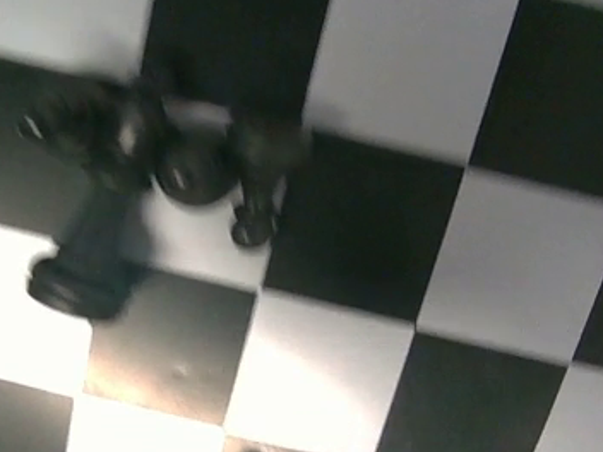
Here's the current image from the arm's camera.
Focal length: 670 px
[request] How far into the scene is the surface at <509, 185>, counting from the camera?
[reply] 0.129 m.
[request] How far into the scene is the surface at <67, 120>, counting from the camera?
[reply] 0.105 m.
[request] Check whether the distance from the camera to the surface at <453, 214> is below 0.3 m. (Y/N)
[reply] Y.
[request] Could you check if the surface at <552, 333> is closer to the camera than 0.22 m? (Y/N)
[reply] Y.
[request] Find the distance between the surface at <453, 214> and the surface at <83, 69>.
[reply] 0.074 m.
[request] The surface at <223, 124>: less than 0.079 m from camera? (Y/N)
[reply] N.
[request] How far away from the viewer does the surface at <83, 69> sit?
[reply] 0.122 m.
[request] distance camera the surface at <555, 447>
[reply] 0.139 m.
